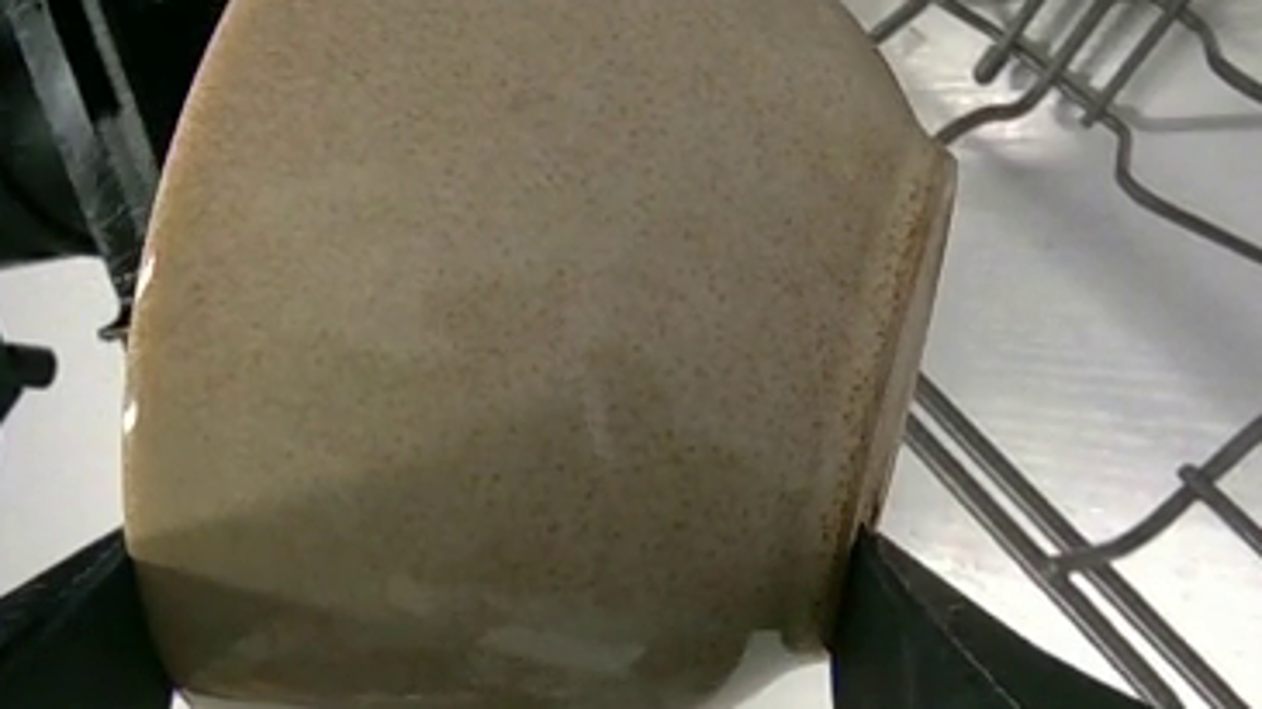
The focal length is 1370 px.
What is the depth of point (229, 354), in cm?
12.1
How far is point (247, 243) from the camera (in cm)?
12.0
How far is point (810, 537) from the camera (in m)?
0.135
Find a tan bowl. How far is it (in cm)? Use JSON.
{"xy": [541, 274], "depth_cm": 12.4}
